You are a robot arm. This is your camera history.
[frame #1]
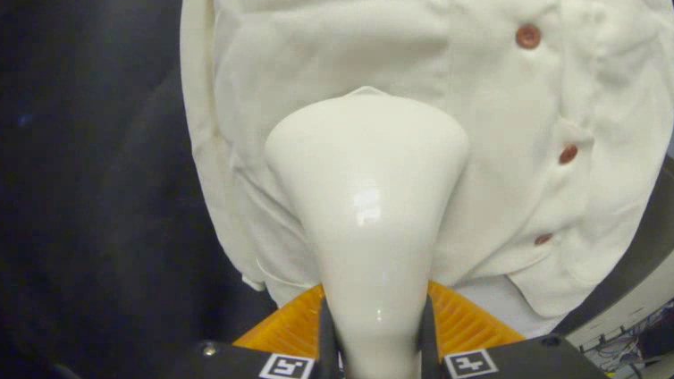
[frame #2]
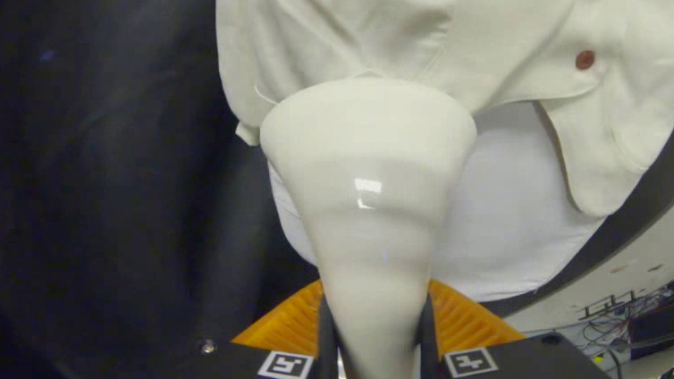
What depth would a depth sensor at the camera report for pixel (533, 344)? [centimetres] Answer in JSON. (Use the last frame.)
{"estimate_cm": 6.1}

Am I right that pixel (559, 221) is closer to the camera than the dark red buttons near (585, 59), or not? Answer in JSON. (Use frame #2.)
{"estimate": false}

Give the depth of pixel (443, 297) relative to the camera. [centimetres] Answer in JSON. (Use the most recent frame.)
{"estimate_cm": 11.9}

